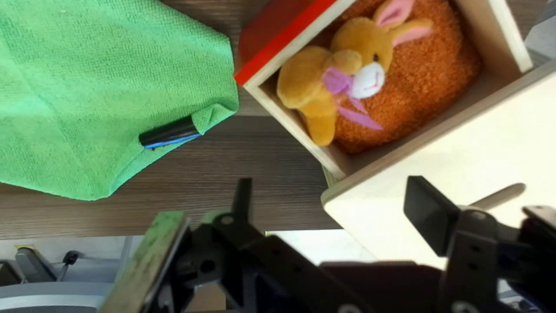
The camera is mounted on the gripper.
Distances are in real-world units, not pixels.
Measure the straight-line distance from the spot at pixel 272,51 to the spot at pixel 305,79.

0.8 in

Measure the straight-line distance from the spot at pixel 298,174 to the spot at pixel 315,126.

6.1 in

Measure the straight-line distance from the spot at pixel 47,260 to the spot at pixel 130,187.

57.7 in

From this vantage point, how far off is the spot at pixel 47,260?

55.6 in

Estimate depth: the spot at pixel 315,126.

6.9 in

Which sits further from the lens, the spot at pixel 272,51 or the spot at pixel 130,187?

the spot at pixel 130,187

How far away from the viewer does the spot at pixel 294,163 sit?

12.4 in

